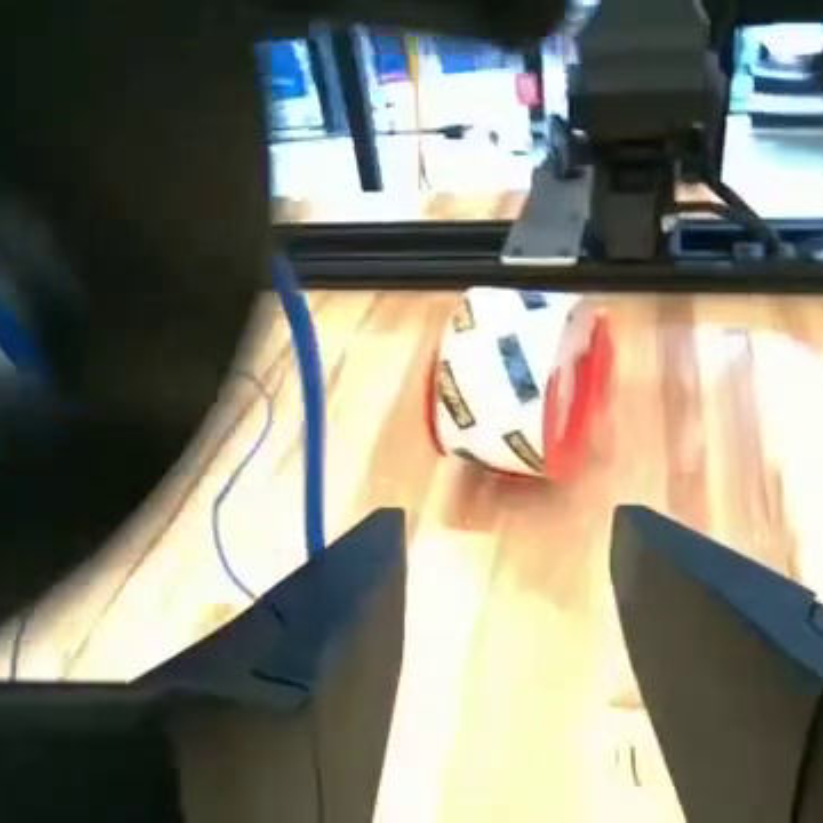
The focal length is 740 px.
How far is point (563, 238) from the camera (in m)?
0.510
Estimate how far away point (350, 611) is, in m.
0.072
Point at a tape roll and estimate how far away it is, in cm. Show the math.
Position in the image: (522, 362)
Opposite edges: (508, 471), (530, 292)
Size in the image = sqrt((530 - 508)^2 + (471 - 292)^2) = 180 px
Physical size ≈ 7.8 cm
Distance from the camera = focal length * physical size / size in the image = 740 * 7.8 / 180 = 32.1 cm
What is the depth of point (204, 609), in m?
0.327
